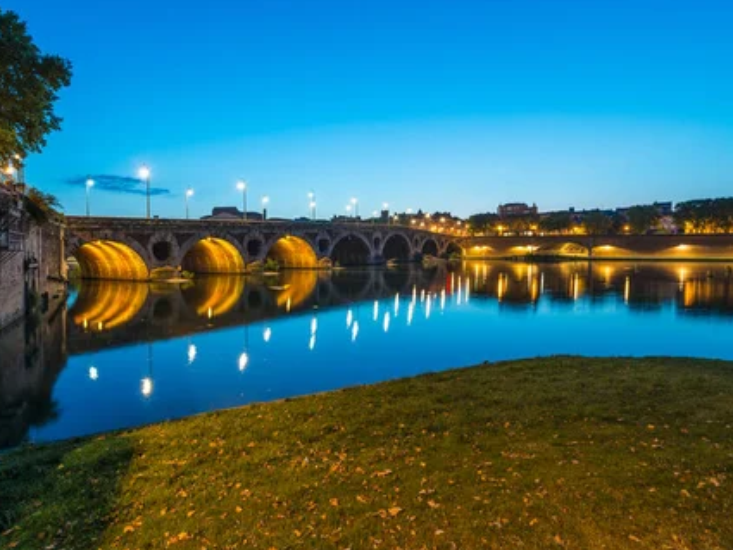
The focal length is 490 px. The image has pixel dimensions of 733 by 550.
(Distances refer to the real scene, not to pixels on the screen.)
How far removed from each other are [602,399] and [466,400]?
3.16 metres

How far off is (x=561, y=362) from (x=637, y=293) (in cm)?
4751

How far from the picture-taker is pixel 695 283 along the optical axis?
73.1 meters

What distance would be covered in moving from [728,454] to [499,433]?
3.60 m

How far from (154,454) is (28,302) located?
2808cm

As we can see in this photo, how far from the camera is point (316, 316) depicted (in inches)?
1586

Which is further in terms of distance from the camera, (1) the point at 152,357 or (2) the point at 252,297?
(2) the point at 252,297

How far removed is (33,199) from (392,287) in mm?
42339

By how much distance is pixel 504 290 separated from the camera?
206 ft

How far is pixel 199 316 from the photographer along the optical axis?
123 feet

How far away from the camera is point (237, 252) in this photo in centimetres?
7094

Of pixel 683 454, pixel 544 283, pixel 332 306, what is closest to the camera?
pixel 683 454

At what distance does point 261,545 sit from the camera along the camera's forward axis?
262 inches

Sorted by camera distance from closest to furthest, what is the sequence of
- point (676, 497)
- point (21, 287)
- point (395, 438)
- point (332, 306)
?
point (676, 497) → point (395, 438) → point (21, 287) → point (332, 306)

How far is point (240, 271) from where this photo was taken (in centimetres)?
7196

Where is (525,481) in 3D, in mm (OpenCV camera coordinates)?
(2392, 3180, 8076)

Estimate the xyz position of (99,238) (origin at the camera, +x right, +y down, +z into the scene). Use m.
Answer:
(-29.15, -3.95, 50.61)

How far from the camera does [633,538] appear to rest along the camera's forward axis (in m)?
6.50

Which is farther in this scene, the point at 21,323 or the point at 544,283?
the point at 544,283

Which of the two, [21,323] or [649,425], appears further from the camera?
[21,323]

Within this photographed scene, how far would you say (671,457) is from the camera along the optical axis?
8815 millimetres

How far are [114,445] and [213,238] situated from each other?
191ft

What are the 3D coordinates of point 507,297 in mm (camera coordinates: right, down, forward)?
(14960, 2325, 55665)
